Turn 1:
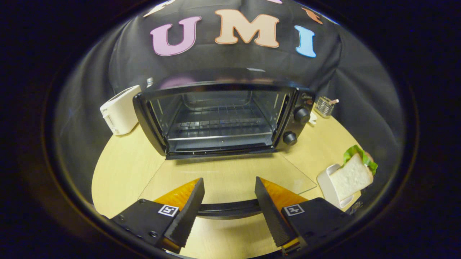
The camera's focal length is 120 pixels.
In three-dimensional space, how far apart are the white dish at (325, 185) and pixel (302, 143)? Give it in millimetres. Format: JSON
{"answer_mm": 187}

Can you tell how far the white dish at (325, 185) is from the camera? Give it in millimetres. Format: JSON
{"answer_mm": 183}

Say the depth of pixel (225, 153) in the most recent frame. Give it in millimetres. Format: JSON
{"answer_mm": 269}

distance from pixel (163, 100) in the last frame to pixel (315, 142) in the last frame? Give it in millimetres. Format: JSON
{"answer_mm": 468}

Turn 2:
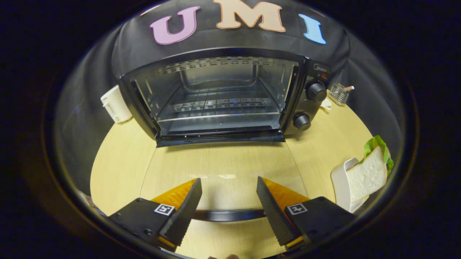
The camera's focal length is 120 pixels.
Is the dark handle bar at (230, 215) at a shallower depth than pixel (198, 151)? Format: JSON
{"answer": true}

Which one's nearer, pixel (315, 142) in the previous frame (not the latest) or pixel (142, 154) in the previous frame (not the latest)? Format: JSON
{"answer": "pixel (142, 154) in the previous frame (not the latest)"}

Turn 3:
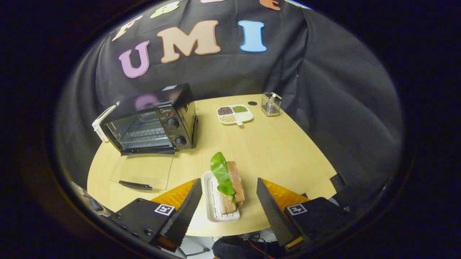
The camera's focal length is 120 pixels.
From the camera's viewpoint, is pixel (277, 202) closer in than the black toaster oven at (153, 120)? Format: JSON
{"answer": true}

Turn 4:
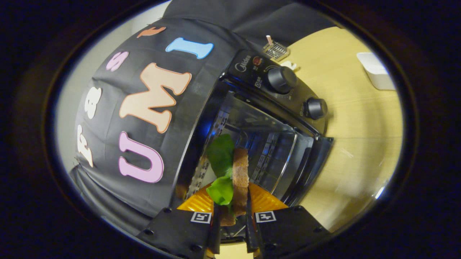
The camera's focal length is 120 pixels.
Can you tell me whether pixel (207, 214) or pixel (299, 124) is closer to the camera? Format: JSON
{"answer": "pixel (207, 214)"}

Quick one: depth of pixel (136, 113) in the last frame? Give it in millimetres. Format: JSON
{"answer_mm": 449}

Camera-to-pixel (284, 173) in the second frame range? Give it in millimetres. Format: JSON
{"answer_mm": 192}

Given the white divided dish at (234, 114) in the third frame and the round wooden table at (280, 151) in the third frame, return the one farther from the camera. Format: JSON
{"answer": "white divided dish"}

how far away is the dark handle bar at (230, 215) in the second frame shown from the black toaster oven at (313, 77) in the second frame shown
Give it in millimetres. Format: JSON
{"answer_mm": 268}

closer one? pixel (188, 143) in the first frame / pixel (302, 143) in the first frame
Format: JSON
{"answer": "pixel (188, 143) in the first frame"}

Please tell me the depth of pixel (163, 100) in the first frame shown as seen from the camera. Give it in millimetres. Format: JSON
{"answer_mm": 215}

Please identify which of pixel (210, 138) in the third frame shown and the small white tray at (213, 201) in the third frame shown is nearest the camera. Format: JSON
{"answer": "small white tray at (213, 201) in the third frame shown"}

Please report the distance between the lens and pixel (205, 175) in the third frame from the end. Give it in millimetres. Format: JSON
{"answer_mm": 198}

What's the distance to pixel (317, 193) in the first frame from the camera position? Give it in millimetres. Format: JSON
{"answer_mm": 189}

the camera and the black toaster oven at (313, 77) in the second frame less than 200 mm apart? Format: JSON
{"answer": true}

